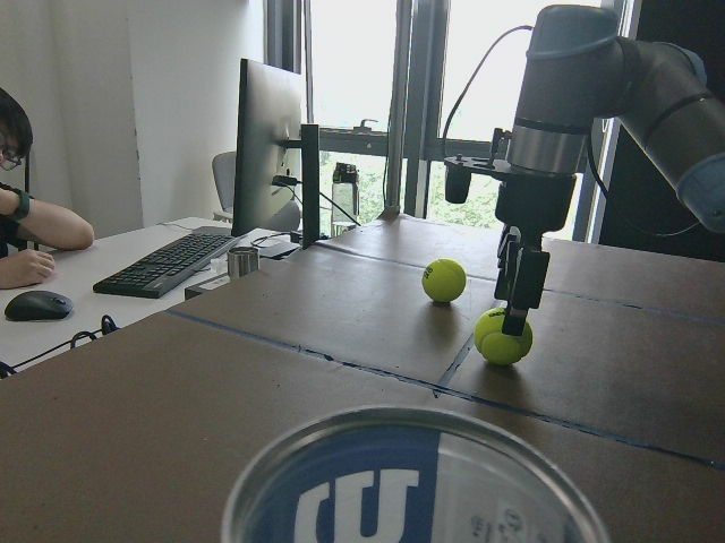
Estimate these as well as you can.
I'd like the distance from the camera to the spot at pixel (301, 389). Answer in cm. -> 55.2
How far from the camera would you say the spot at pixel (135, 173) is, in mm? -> 2126
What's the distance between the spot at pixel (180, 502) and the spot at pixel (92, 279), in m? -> 0.841
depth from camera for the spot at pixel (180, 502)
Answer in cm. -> 39.2
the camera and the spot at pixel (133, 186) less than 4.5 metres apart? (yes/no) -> Yes.
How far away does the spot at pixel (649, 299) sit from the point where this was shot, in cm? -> 87.1
